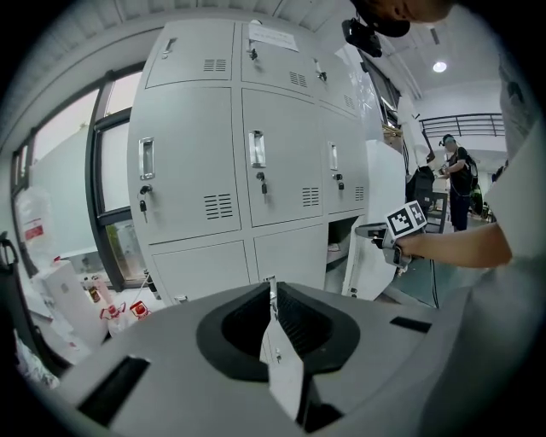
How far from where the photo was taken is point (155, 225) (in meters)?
0.264

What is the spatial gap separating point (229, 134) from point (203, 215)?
0.740ft

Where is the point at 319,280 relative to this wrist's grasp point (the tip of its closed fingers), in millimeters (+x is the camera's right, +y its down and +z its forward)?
(200, 210, 404)

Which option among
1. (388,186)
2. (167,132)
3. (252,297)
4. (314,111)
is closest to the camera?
(252,297)

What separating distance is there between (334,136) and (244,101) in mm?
353

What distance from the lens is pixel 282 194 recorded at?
0.383m

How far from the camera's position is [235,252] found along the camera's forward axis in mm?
358

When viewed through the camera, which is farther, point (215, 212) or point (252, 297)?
point (215, 212)

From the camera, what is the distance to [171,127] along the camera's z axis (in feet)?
0.773

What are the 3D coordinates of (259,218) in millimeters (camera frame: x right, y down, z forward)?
(-35, -3, 368)

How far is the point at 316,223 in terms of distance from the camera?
0.451m

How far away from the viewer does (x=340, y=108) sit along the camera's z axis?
417mm

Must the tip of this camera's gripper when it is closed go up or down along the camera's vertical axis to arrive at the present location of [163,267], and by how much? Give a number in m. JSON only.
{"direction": "down", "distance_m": 0.078}

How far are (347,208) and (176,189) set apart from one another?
1.996 feet

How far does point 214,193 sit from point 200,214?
66mm

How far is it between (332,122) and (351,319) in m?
0.600

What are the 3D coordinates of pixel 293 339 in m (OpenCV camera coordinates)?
(0.017, 0.095, 0.080)

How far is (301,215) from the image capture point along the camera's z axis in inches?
16.57

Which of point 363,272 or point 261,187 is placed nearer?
point 261,187

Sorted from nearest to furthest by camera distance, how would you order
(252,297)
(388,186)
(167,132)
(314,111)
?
(252,297), (167,132), (314,111), (388,186)

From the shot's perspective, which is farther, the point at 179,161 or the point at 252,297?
the point at 179,161

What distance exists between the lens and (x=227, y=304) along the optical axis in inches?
2.75

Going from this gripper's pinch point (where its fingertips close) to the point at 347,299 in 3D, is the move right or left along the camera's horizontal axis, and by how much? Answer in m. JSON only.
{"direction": "right", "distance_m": 0.042}

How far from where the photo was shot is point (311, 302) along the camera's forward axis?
0.236ft

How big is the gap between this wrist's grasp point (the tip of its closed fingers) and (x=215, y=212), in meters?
0.271

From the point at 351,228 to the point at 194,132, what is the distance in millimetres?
817

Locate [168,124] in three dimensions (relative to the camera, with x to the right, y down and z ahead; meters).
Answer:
(-0.264, -0.246, 0.230)
